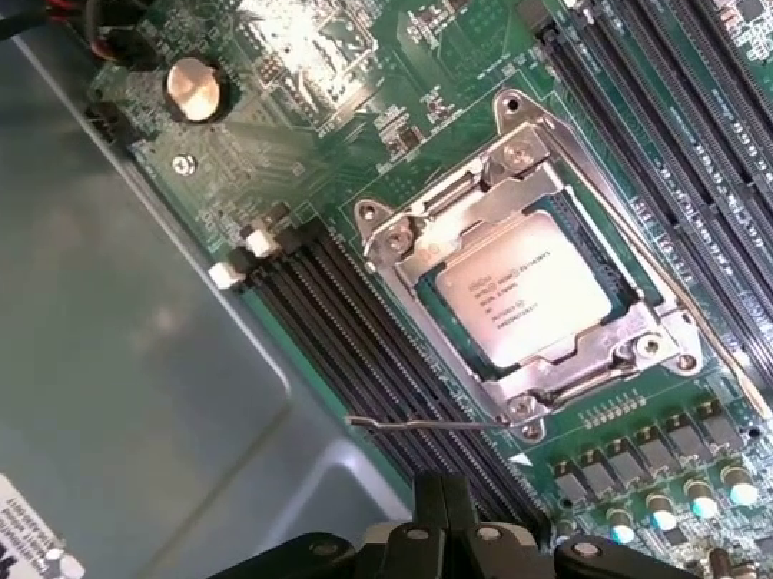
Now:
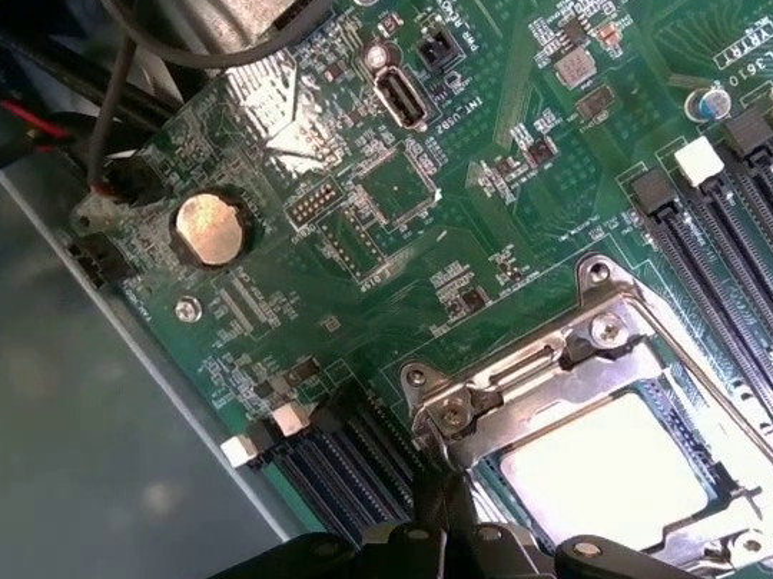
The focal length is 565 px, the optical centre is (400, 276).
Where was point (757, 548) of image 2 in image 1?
[656, 349]
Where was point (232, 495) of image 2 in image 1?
[224, 320]
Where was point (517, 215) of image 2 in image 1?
[441, 58]
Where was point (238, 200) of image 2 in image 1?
[215, 63]
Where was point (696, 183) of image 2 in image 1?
[570, 4]
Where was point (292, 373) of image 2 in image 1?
[269, 216]
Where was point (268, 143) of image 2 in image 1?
[236, 10]
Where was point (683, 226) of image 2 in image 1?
[578, 56]
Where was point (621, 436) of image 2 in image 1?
[534, 250]
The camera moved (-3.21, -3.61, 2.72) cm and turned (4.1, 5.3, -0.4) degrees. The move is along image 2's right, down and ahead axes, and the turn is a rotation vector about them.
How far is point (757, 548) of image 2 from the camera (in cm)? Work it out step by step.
In image 1: (656, 349)
Lens distortion: small
With the camera's turn undone = (656, 349) rotated by (-4.1, -5.3, 0.4) degrees = (597, 389)
Parallax in x = 597 - 757 = -160 px
Pixels from centre = 597 - 400 = 197 px
Depth = (focal length * move right - pixels from centre * move ahead) / parallax = (565 * (-3.21) - 197 * 2.72) / (-160) = (-1813.65 - 535.84) / (-160) = -2349.49 / (-160) = 14.7 cm
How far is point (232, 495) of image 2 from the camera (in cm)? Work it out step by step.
In image 1: (224, 320)
Lens distortion: small
With the camera's turn undone = (224, 320) rotated by (-4.1, -5.3, 0.4) degrees = (163, 362)
Parallax in y = 362 - 495 = -133 px
Pixels from centre = 362 - 276 = 86 px
Depth = (focal length * move down - pixels from centre * move ahead) / parallax = (565 * (-3.61) - 86 * 2.72) / (-133) = (-2039.65 - 233.92) / (-133) = -2273.57 / (-133) = 17.1 cm
